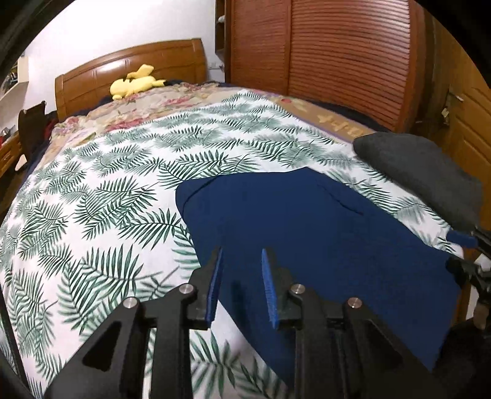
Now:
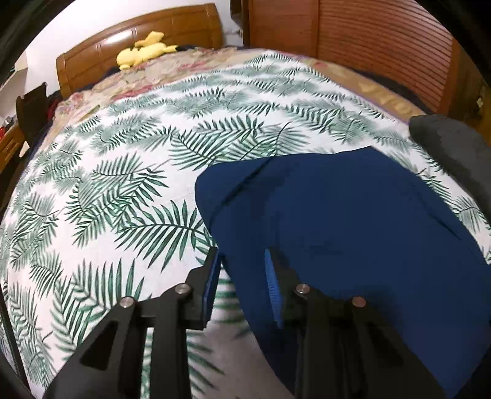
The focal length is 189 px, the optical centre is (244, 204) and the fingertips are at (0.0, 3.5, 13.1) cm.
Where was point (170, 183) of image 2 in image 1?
[159, 197]
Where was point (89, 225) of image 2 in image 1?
[97, 225]
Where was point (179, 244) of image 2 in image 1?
[163, 233]
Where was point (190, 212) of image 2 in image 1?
[171, 215]
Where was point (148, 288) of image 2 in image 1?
[141, 260]
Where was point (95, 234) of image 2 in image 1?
[102, 231]
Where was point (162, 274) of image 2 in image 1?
[152, 251]
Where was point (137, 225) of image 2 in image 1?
[135, 224]
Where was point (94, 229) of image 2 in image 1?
[101, 227]
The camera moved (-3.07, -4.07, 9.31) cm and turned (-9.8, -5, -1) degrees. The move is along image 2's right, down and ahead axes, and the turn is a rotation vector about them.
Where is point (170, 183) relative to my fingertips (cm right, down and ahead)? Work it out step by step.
Match in image 1: (159, 197)
Lens distortion: small
Corrected for the turn = (159, 197) rotated by (9.8, 5, 1) degrees = (177, 164)
Shift in y = 164 − 183 = -19 px
Pixels from centre = 164 − 204 = -40 px
Depth = (focal length × move down − pixels from centre × move ahead) ÷ shift = (189 × (-4.07) − (-40) × 9.31) ÷ (-19) = (-769.23 − (-372.4)) ÷ (-19) = -396.83 ÷ (-19) = 20.9 cm
Right of the camera ≈ -8.7 cm
Down from the camera ≈ -2.5 cm
Offset = (right, down, depth) − fingertips = (-8.7, -2.5, 20.9) − (0.0, 3.5, 13.1) = (-8.7, -6.0, 7.8) cm
Between the fingers? no
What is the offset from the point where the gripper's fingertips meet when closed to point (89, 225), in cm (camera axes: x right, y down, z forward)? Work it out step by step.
Match in image 1: (97, 225)
Lens distortion: large, but it mostly cancels out here
Corrected for the turn = (97, 225) rotated by (9.8, 5, 1) degrees = (122, 190)
Shift in y = 190 − 225 = -35 px
Pixels from centre = 190 − 204 = -14 px
Depth = (focal length × move down − pixels from centre × move ahead) ÷ shift = (189 × (-4.07) − (-14) × 9.31) ÷ (-35) = (-769.23 − (-130.34)) ÷ (-35) = -638.89 ÷ (-35) = 18.3 cm
Right of the camera ≈ -20.1 cm
Down from the camera ≈ 2.8 cm
Offset = (right, down, depth) − fingertips = (-20.1, 2.8, 18.3) − (0.0, 3.5, 13.1) = (-20.1, -0.7, 5.2) cm
Between the fingers? no
